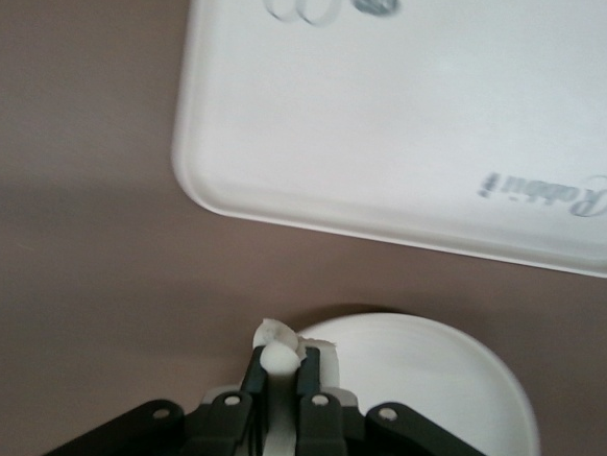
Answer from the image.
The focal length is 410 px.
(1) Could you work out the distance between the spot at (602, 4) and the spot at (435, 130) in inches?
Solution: 4.7
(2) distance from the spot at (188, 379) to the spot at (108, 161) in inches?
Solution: 6.0
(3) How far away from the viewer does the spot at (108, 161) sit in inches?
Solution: 10.1
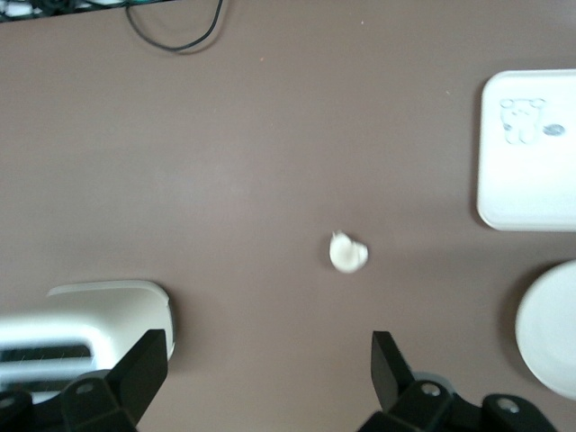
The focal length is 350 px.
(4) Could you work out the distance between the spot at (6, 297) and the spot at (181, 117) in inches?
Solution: 16.9
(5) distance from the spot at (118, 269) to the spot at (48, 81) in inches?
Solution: 12.6
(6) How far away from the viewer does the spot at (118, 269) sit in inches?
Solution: 22.2
